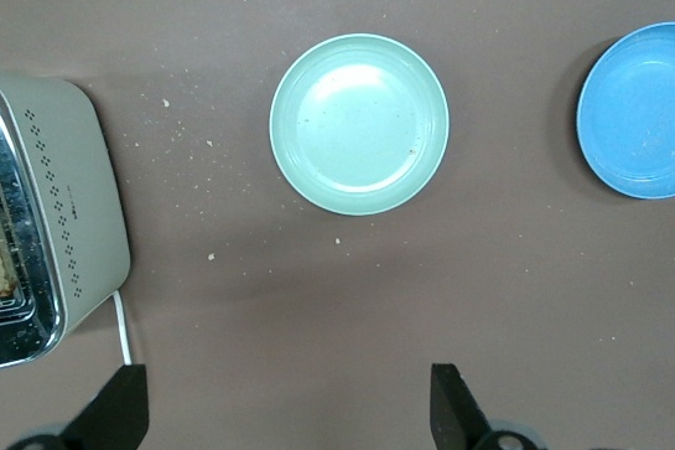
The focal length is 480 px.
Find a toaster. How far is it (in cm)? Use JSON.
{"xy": [29, 130], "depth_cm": 38.4}
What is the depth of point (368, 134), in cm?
54.2
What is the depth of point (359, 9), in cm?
52.6
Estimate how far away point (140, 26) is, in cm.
52.0
